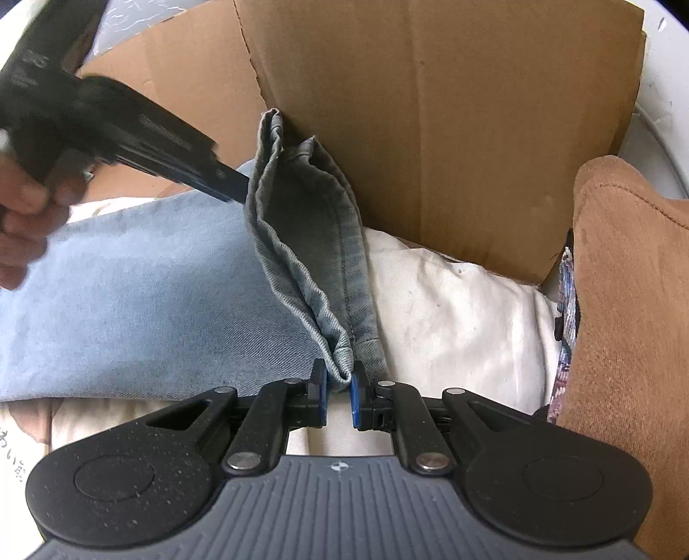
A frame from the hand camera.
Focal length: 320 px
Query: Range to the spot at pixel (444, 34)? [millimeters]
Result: The depth is 107 millimeters.
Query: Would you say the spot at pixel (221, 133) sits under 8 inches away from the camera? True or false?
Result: False.
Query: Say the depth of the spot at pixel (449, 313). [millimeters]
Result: Approximately 186 millimeters.
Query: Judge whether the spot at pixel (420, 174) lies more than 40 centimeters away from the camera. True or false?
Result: False.
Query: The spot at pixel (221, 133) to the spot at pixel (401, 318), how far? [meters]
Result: About 0.243 meters apart.
